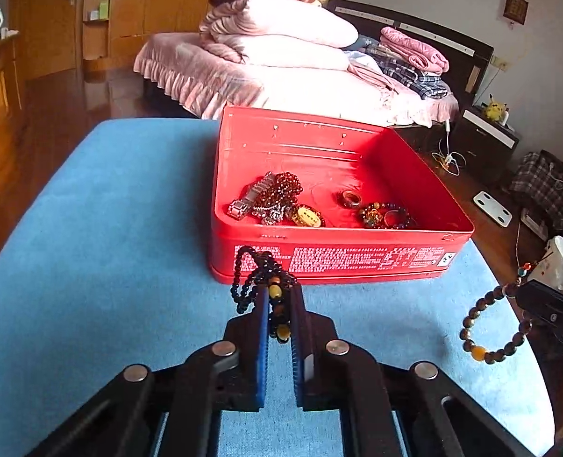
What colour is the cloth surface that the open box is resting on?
The cloth surface is blue.
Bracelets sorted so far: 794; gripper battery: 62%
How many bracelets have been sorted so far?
794 bracelets
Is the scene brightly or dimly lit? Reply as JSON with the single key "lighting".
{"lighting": "bright"}
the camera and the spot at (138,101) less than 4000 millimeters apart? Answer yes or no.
Yes
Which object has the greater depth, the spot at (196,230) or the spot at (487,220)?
The spot at (487,220)
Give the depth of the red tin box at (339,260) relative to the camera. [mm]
228 millimeters
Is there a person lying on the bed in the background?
No, nobody is lying on the bed.
